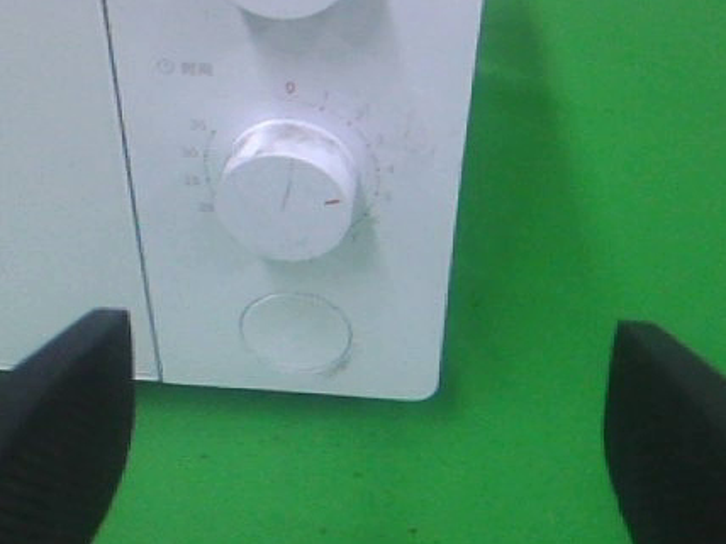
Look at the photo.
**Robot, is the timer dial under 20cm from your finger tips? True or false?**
true

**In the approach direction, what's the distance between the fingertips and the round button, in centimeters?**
around 12.6cm

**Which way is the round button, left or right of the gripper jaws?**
left

